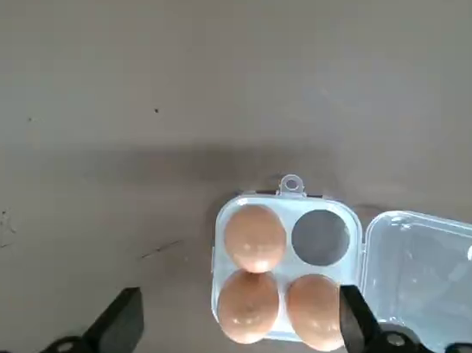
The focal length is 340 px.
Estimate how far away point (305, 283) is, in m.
0.234
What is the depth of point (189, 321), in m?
0.276
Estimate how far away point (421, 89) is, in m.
0.253
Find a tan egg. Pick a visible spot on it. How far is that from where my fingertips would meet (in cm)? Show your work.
Where the fingertips would meet: pixel (243, 288), depth ~ 15.6 cm
Tan egg: pixel (254, 230), depth ~ 22.0 cm
Forward = object depth - fingertip depth = 22.0 - 15.6 = 6.4 cm
Right of the fingertips ~ 0.4 cm
Down from the fingertips ~ -1.6 cm
Distance = sqrt(forward**2 + right**2 + down**2) = sqrt(6.4**2 + 0.4**2 + (-1.6)**2) = 6.6 cm
